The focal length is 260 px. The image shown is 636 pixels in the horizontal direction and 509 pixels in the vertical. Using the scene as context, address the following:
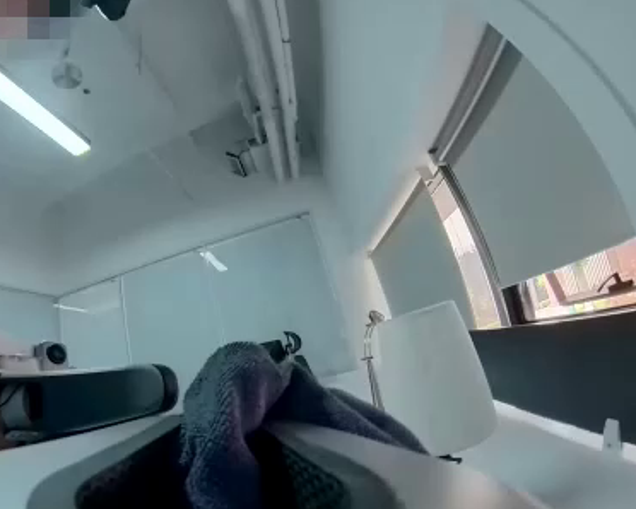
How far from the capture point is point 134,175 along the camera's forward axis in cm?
300.4

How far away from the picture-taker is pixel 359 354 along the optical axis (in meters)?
2.589

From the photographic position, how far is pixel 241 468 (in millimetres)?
62

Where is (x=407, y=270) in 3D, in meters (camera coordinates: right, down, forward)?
(0.643, 0.105, 1.923)

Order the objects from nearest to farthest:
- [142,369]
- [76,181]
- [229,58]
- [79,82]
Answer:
[142,369] < [79,82] < [229,58] < [76,181]

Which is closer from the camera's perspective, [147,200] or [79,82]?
[79,82]

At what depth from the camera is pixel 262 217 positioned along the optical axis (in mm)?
2950

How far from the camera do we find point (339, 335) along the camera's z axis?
8.597ft

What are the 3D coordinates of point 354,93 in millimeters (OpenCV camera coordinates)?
(264, -957, 1519)

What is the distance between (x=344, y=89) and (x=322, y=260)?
166.6 centimetres

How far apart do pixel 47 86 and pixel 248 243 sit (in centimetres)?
279.5

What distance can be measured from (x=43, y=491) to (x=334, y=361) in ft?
8.932

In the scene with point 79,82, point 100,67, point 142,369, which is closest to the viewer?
point 142,369

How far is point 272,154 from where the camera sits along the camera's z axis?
2643mm

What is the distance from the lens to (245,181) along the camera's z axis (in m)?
3.077

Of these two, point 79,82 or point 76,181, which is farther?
point 76,181

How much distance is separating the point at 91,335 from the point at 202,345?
5.529 feet

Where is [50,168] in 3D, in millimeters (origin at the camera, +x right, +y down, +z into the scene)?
(-3347, -1356, 2181)

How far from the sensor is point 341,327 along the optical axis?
104.33 inches

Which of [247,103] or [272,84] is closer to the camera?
[272,84]

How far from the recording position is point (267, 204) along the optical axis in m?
3.008

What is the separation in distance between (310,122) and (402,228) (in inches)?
77.99

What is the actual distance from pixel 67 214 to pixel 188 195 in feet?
7.342
